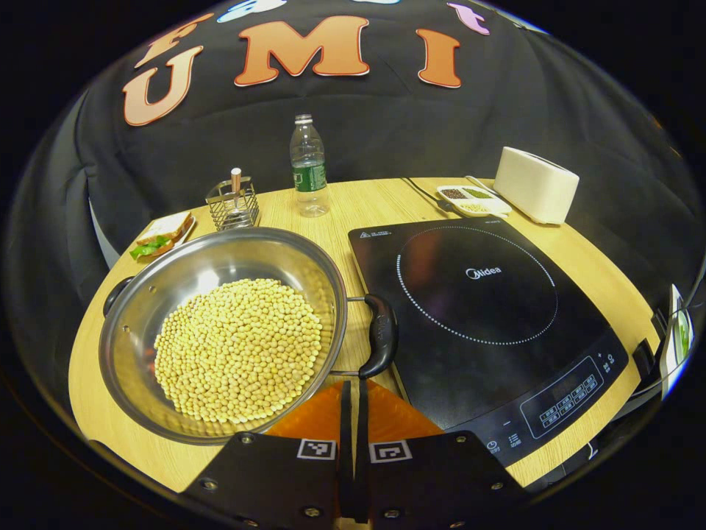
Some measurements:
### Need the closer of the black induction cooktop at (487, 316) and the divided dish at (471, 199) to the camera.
The black induction cooktop, it seems.

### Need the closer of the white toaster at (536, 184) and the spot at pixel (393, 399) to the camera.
The spot at pixel (393, 399), it seems.

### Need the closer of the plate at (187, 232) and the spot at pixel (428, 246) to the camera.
The spot at pixel (428, 246), it seems.

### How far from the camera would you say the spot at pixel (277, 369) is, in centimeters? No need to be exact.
It's roughly 20 centimeters from the lens.

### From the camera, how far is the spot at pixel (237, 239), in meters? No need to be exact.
0.28 meters or so.

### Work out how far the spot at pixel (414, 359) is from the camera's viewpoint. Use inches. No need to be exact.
7 inches.

